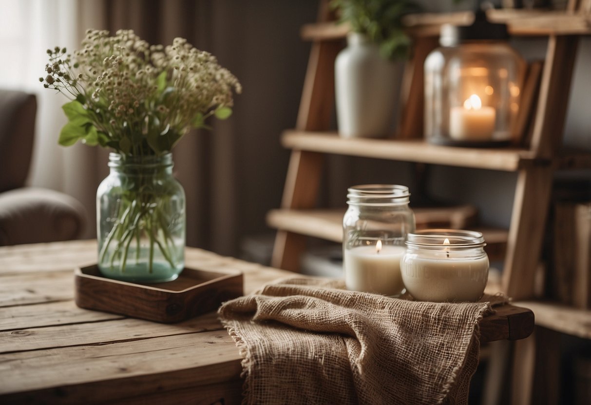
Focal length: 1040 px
Give me the width of the clear glass jar at pixel [141, 220], please. Report lengths in meters. Tell me briefly. Something like 0.11 m.
How wide is the mason jar candle at pixel [471, 86] from the gripper's point of view (meters)? Answer in a sentence. It measures about 0.18 m.
Give your best guess for how wide the white ceramic vase at pixel [365, 89] is. Report lengths in meters. Answer in a sentence. It measures about 0.14 m.
The clear glass jar at pixel [141, 220], length end to end (meters)? Answer in a sentence. I'd say 0.16 m.
Which is bigger, really: the wooden tray at pixel [157, 294] or the white wax candle at pixel [445, 277]? Answer in a sentence. I'd go with the wooden tray.
